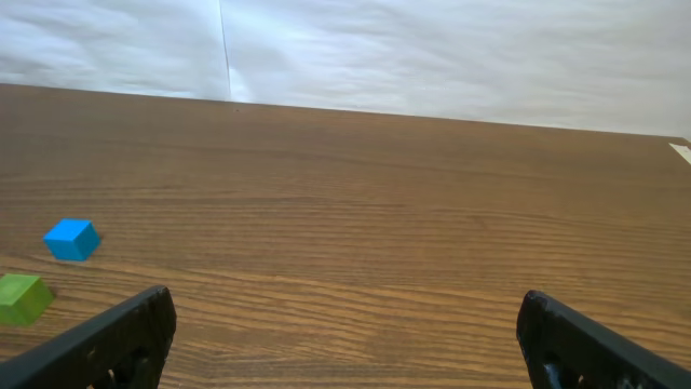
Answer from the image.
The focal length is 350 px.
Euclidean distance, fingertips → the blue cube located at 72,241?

About 313 mm

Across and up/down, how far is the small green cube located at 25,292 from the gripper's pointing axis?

Left: 239 mm, down: 111 mm

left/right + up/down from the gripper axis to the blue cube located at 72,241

Left: 240 mm, down: 104 mm

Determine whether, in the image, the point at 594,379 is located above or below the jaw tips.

Below

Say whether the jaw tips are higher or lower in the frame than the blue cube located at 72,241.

Lower

